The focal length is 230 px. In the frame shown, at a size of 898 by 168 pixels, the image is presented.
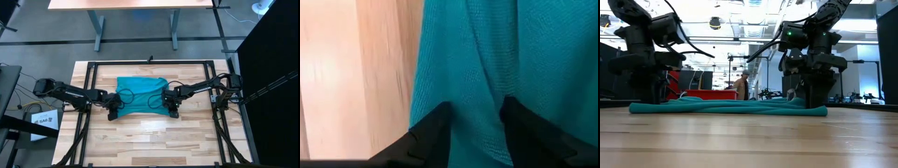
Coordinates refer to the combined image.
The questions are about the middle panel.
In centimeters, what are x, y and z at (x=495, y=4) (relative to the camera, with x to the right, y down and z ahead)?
(2.0, -3.3, 9.4)

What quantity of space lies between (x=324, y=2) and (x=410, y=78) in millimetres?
54

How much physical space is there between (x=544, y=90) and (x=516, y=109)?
0.048ft

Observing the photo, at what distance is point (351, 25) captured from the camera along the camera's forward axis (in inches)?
4.15

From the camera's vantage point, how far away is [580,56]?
90 millimetres

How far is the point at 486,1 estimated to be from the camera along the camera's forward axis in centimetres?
9.4

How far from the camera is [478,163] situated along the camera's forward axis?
109 millimetres

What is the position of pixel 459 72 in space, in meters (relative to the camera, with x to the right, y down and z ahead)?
(0.005, -0.005, 0.103)

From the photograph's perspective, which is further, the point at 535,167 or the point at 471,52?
the point at 471,52

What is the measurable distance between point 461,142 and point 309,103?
0.082 metres

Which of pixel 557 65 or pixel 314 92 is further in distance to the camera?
pixel 314 92

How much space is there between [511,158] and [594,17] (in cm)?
6.9

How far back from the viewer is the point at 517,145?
3.48 inches

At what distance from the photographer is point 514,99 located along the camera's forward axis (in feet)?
0.334

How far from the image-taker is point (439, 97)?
105mm

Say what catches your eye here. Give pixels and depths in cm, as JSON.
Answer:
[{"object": "cloth", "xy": [473, 115], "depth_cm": 10.5}]

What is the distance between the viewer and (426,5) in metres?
0.095
